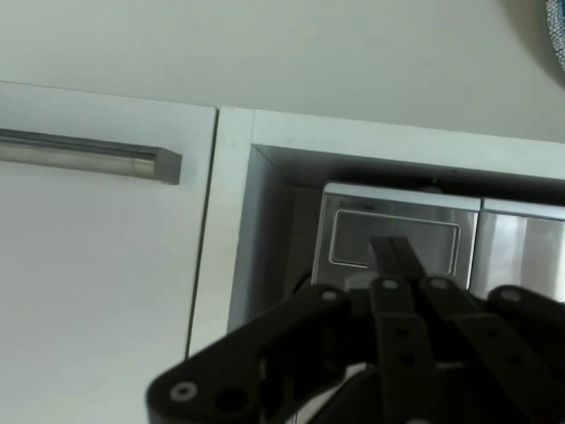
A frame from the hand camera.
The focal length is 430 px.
Q: distance from camera to the wide flat button at (399, 226)? Answer in centimeters. Reply in plain English.
A: From the viewpoint of this photo, the wide flat button at (399, 226) is 23.6 centimetres away.
Q: From this vantage point, how far off is the spot at pixel (110, 374)? Answer in centimeters. Reply in plain English.
A: The image puts the spot at pixel (110, 374) at a depth of 24.1 centimetres.
Q: Work out how far the spot at pixel (471, 90) is from the camera's viewpoint. Answer in centimeters. Reply in plain English.
A: The estimated depth of the spot at pixel (471, 90) from the camera is 57.5 centimetres.
Q: What distance separates the spot at pixel (396, 186) from the camera? Answer in centimeters. Reply in plain English.
A: From the look of it, the spot at pixel (396, 186) is 32.4 centimetres from the camera.
Q: Give me the depth of the spot at pixel (266, 241). Answer in centimeters. Reply in plain English.
A: Looking through the camera, the spot at pixel (266, 241) is about 33.8 centimetres away.
Q: I want to know how far the wide flat button at (399, 226) is from the spot at pixel (471, 90). Answer in centimeters. Reply in plain English.
A: The wide flat button at (399, 226) and the spot at pixel (471, 90) sit about 42.7 centimetres from each other.
Q: If you stretched a string from the spot at pixel (268, 86) straight to the spot at pixel (266, 241), how long would it be? Answer in centimeters. Reply in plain English.
A: The spot at pixel (268, 86) and the spot at pixel (266, 241) sit about 32.7 centimetres from each other.
Q: Depth reading at the spot at pixel (268, 86)? Answer in centimeters. Reply in plain English.
A: From where the picture was taken, the spot at pixel (268, 86) is about 60.0 centimetres away.
